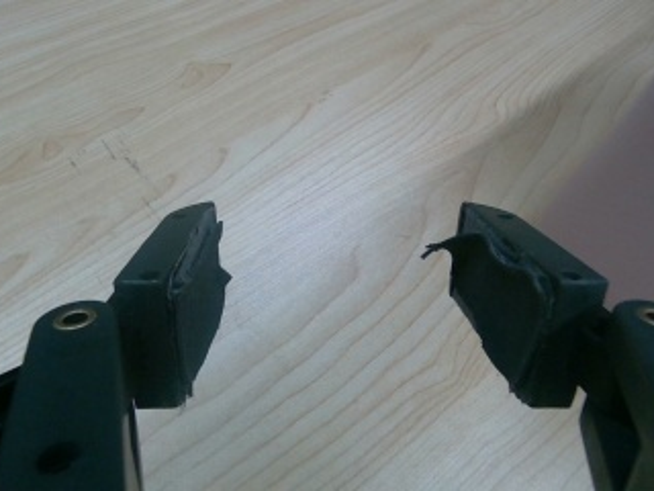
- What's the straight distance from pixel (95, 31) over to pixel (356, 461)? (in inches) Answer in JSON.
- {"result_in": 12.5}
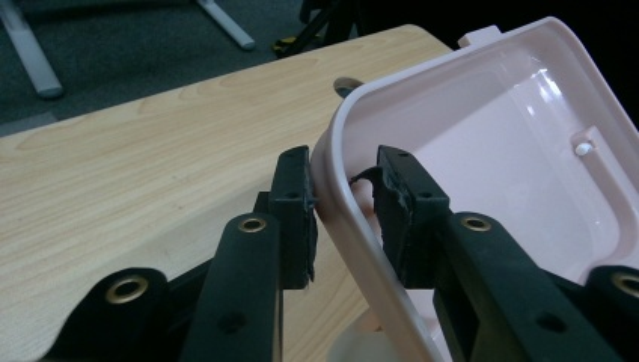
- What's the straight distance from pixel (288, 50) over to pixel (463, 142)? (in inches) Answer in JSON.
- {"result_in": 54.3}
